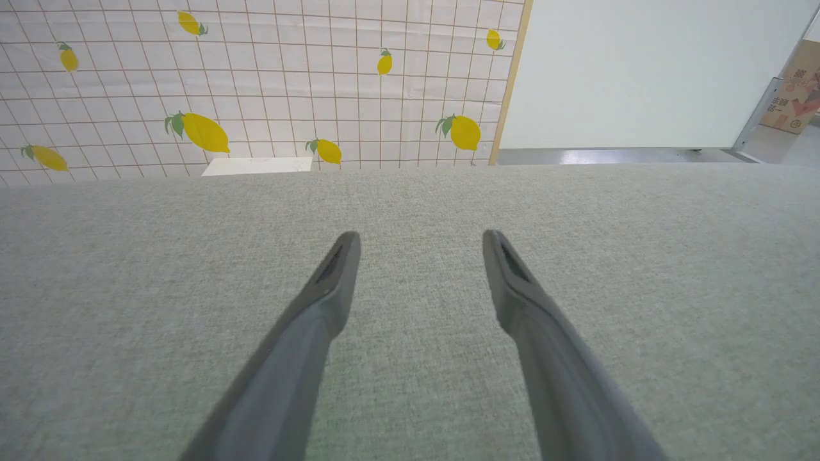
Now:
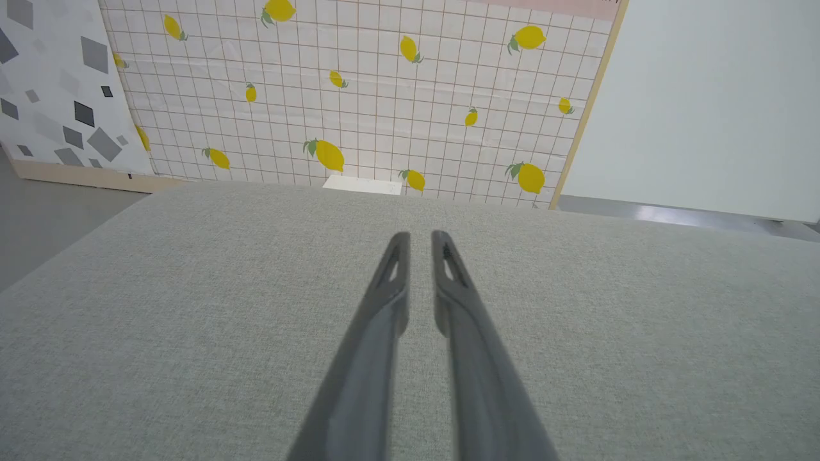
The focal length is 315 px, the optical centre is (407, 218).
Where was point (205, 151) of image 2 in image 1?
[26, 150]
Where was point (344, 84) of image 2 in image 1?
[203, 30]
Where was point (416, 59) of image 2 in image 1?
out of view
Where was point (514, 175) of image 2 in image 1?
[446, 132]
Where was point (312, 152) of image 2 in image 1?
[180, 131]
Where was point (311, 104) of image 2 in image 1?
[160, 63]
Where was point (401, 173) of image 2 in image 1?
[308, 144]
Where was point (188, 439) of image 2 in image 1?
out of view
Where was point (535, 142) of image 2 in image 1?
[465, 88]
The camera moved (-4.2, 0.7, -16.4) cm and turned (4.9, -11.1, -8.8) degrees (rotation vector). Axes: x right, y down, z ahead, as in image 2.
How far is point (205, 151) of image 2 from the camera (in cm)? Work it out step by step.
In image 1: (26, 150)
Lens distortion: too large to triangulate
Depth by eye ≈ 95.4 cm
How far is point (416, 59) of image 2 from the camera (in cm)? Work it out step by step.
In image 1: out of view, so can't triangulate
Depth by eye ≈ 78.3 cm
